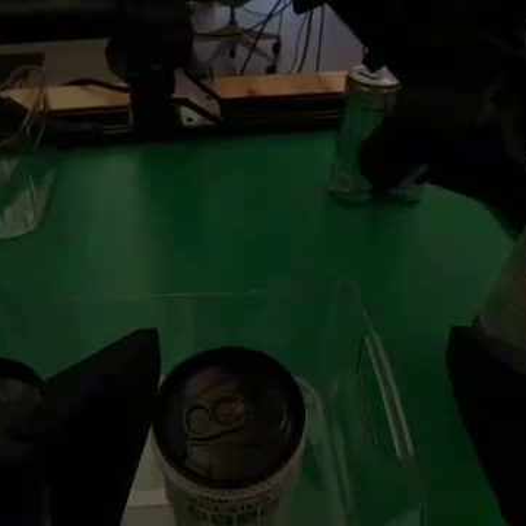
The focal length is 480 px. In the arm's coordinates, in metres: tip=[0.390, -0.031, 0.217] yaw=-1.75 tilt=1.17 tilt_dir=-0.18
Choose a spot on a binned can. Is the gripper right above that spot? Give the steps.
Binned can: pixel (228, 424)
Going straight down, the gripper lands at: (278, 469)
Error right in the image ~ -0.017 m
Error up in the image ~ 0.016 m
Image right, in the arm's axes = (cos(yaw), sin(yaw)) = (cos(-1.75), sin(-1.75)) = (-0.178, -0.984)
Image up, in the arm's axes = (-sin(yaw), cos(yaw)) = (0.984, -0.178)
Move = error right * image right + error up * image up = -0.017 * (-0.178, -0.984) + 0.016 * (0.984, -0.178) = (0.019, 0.014) m
Target = tip + move = (0.390, -0.031) + (0.019, 0.014) = (0.409, -0.017) m
Length of the move = sqrt(0.019**2 + 0.014**2) = 0.024 m
Lined up (within 0.02 m)? 0.024 >= 0.02, so no
